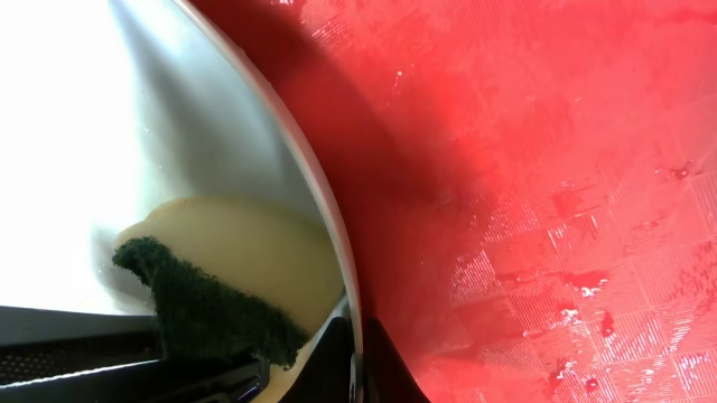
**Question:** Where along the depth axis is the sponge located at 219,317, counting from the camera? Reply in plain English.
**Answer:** The sponge located at 219,317 lies at roughly 7.8 cm from the camera.

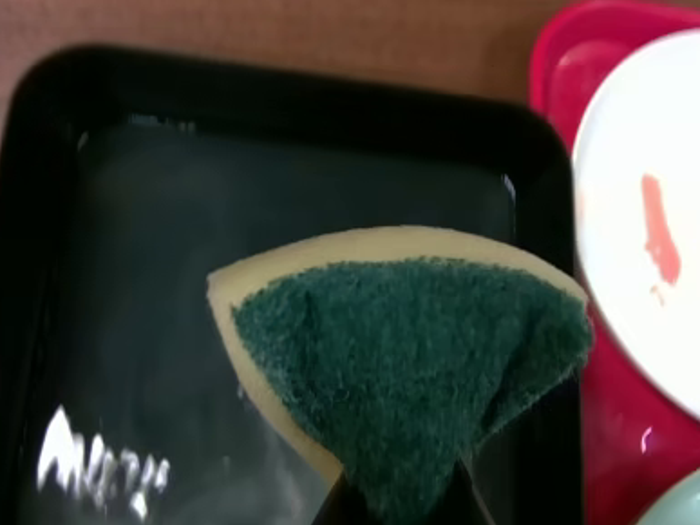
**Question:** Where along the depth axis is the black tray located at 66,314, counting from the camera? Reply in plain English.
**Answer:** The black tray located at 66,314 lies at roughly 21.5 cm from the camera.

